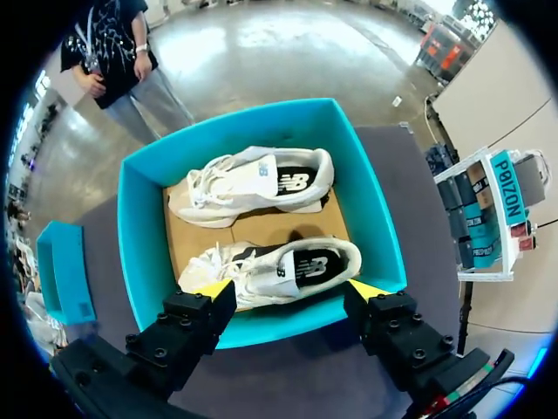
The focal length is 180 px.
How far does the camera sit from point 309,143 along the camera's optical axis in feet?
1.104

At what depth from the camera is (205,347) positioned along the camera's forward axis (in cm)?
6.5

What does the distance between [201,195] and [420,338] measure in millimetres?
272

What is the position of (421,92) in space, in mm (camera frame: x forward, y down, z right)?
(1643, -1695, 1814)

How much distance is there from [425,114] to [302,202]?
230.9 cm

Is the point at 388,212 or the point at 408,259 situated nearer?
the point at 388,212

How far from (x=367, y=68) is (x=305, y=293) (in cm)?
259.3

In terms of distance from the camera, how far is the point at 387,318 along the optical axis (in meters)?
0.071

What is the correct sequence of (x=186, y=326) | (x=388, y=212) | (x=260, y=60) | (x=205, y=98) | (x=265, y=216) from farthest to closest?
1. (x=260, y=60)
2. (x=205, y=98)
3. (x=265, y=216)
4. (x=388, y=212)
5. (x=186, y=326)

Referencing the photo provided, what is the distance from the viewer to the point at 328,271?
0.277 metres

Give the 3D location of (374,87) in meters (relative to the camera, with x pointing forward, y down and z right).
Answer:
(1.524, -1.406, 0.921)

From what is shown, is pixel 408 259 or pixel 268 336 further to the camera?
pixel 408 259

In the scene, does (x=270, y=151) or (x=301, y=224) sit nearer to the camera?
(x=270, y=151)

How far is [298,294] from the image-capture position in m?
0.207

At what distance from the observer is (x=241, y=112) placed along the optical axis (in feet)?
0.745

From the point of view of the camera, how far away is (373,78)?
157.4cm

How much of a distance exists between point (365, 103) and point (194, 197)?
1804mm

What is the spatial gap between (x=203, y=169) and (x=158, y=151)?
0.095 m

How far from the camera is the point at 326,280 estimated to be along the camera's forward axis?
27.1cm

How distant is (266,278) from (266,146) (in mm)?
227

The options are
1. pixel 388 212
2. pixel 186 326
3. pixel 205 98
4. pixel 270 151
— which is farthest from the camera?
pixel 205 98

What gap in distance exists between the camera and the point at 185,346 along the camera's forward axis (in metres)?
0.049

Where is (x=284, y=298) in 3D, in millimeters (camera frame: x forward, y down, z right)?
(206, 101, -8)
